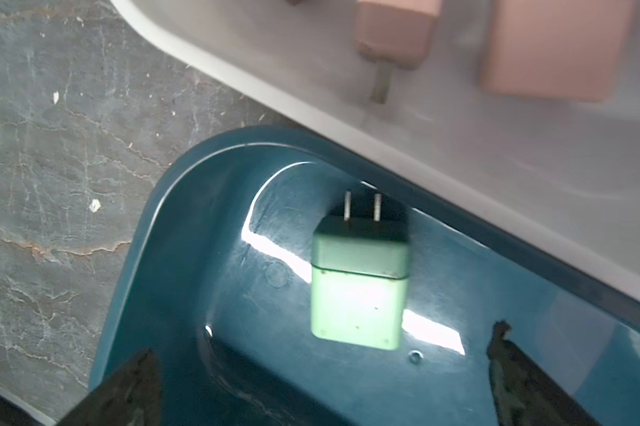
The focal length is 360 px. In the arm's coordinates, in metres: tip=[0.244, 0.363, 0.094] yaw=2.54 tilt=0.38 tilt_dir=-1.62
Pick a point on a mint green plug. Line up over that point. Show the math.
Mint green plug: at (359, 247)
Going straight down, the gripper lands at: (354, 283)
Error right in the image ≈ 0.001 m
Error up in the image ≈ 0.016 m
Image right, in the arm's axes = (cos(yaw), sin(yaw)) = (cos(2.54), sin(2.54)) = (-0.824, 0.566)
Image up, in the arm's axes = (-sin(yaw), cos(yaw)) = (-0.566, -0.824)
Move = error right × image right + error up × image up = 0.001 × (-0.824, 0.566) + 0.016 × (-0.566, -0.824) = (-0.010, -0.013) m
Goal = tip + move = (0.244, 0.363) + (-0.010, -0.013) = (0.234, 0.350) m
Length of the move = √((-0.010)² + (-0.013)²) = 0.016 m
Lined up to begin with (within 0.02 m)? 0.016 < 0.02, so yes
